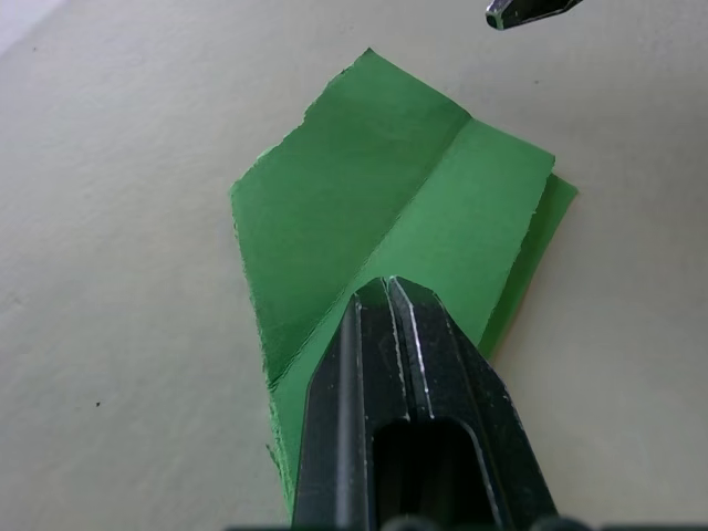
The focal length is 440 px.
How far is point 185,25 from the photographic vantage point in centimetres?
17.8

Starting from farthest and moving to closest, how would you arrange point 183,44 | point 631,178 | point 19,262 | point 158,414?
point 183,44, point 631,178, point 19,262, point 158,414

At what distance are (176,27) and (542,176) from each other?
15.5 cm

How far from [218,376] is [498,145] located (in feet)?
0.357

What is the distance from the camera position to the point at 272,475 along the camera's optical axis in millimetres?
90

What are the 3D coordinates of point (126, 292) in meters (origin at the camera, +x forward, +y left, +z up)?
(0.111, 0.058, -0.007)

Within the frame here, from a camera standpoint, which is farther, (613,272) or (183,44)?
(183,44)

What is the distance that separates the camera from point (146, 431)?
3.67 inches

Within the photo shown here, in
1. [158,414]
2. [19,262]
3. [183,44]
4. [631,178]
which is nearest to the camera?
[158,414]

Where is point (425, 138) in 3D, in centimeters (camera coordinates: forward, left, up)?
(13.8, -2.3, 4.0)

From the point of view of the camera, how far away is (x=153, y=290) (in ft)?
0.367

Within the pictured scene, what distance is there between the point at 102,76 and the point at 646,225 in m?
0.194

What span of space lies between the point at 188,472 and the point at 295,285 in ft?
0.153

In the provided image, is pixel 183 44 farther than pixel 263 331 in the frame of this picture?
Yes

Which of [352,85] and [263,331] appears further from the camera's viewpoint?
[352,85]

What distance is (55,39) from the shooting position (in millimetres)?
172

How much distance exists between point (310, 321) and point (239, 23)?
14.1 centimetres

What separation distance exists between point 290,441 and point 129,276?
0.062 m

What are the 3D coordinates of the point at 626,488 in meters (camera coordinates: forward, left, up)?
(0.093, -0.059, -0.049)

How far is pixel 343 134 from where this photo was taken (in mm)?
134

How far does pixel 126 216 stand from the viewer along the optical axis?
12.6 centimetres

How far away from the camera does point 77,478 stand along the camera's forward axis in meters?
0.088

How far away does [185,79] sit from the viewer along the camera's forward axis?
16.1cm
